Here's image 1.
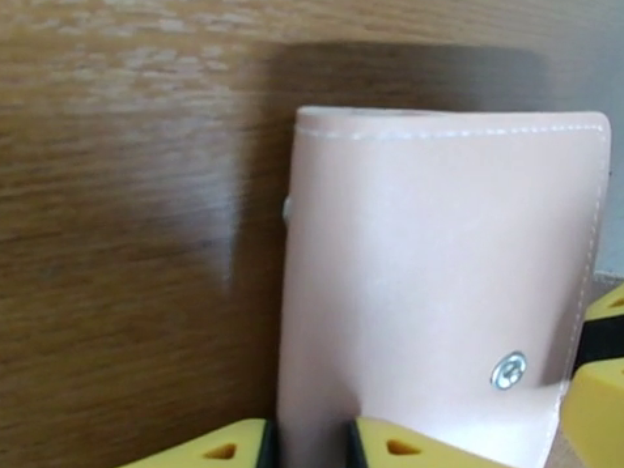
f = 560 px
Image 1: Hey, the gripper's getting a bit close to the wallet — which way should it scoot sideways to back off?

left

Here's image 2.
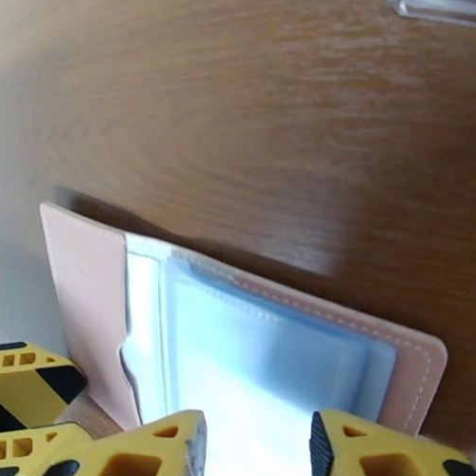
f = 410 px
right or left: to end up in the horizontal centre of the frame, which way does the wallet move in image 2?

right

